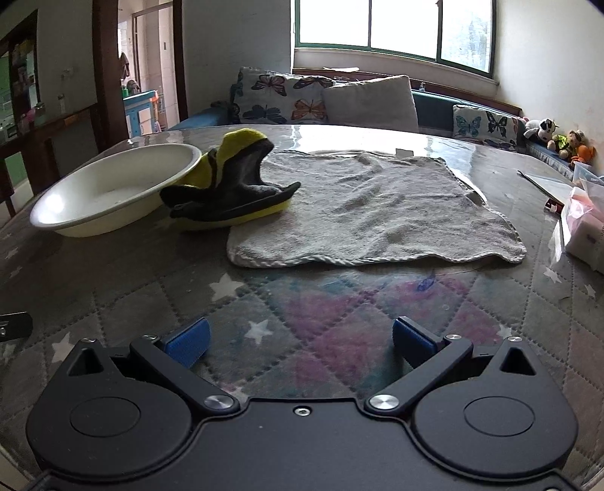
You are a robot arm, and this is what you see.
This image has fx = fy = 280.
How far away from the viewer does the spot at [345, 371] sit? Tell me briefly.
In this image, the depth of the spot at [345, 371] is roughly 5.3 inches.
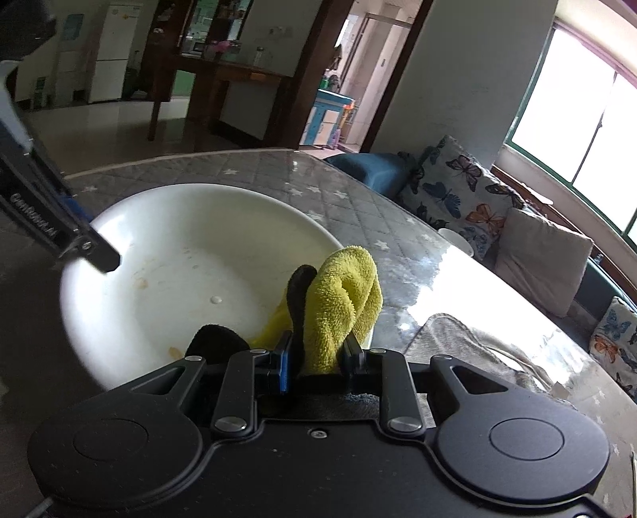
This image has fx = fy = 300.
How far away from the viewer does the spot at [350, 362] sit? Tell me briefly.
In this image, the depth of the spot at [350, 362] is roughly 4.0 inches.
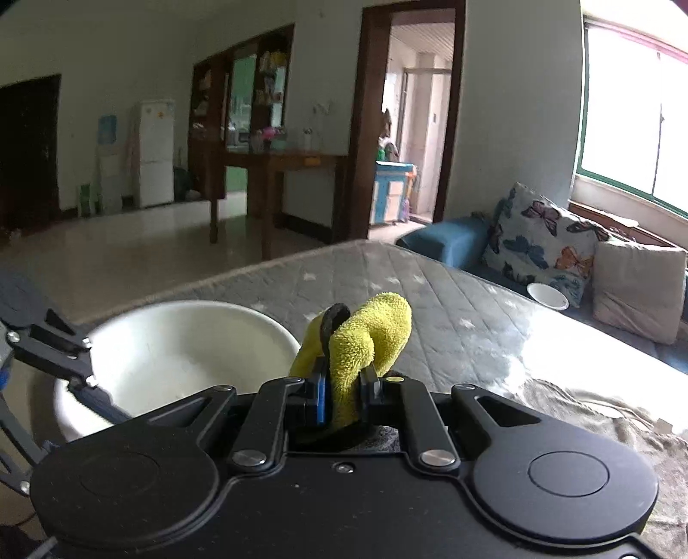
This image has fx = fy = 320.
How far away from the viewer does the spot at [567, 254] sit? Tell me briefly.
In this image, the depth of the spot at [567, 254] is roughly 51.0 inches.
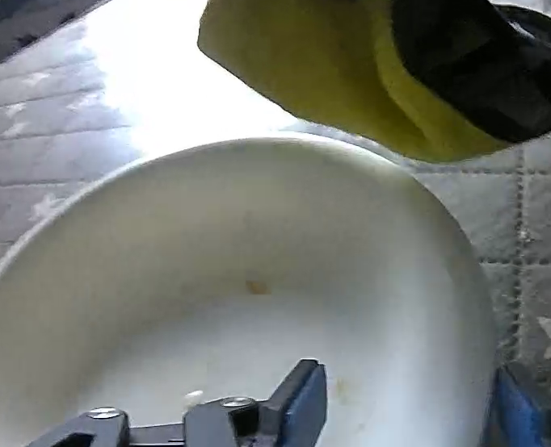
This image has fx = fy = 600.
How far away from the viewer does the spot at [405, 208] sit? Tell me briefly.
In this image, the depth of the spot at [405, 208] is roughly 7.5 inches.
